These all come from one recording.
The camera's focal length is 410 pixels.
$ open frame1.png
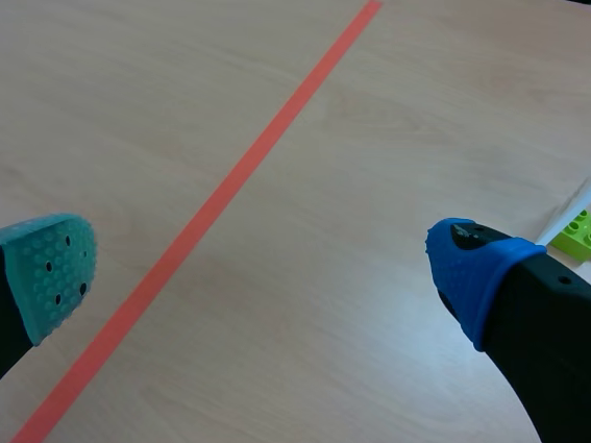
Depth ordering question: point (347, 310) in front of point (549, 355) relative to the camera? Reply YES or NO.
NO
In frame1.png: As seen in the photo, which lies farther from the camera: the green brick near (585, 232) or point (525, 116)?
Point (525, 116), it's more distant.
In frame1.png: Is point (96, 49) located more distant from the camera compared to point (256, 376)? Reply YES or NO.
YES
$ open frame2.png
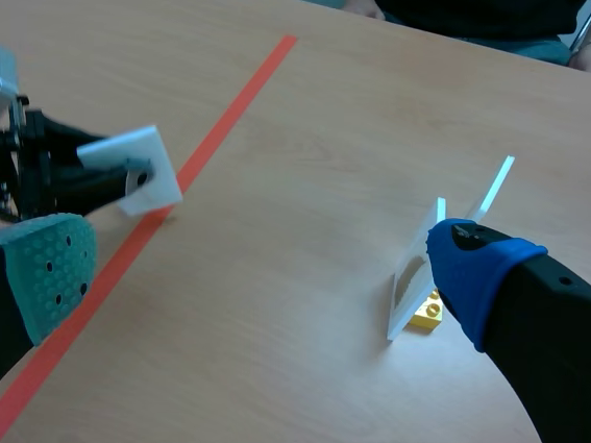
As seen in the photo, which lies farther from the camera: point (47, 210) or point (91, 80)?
That would be point (91, 80).
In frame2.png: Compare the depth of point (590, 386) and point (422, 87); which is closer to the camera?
It looks like point (590, 386) is nearer.
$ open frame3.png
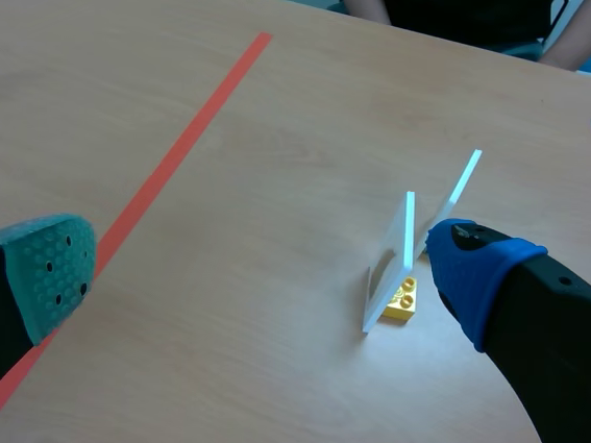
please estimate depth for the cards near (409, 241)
It's 27.3 centimeters away.
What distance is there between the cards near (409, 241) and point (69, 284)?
That's roughly 21.5 centimeters.
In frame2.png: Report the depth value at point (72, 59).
Somewhere near 53.1 centimeters.
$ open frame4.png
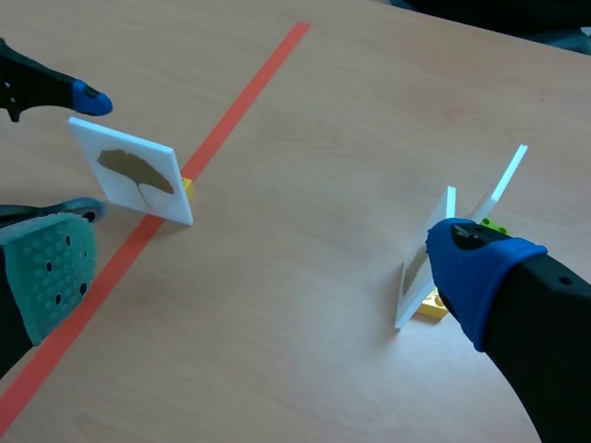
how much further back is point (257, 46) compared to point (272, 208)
Point (257, 46) is 13.8 centimeters farther back.
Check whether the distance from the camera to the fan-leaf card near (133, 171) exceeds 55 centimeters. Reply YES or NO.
NO
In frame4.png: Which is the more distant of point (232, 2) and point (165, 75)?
Point (232, 2) is the farther one.
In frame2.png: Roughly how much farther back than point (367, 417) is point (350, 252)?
7.9 centimeters more distance.
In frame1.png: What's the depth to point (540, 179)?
37.7 centimeters from the camera.
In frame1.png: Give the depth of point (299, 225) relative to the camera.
About 36.6 centimeters.
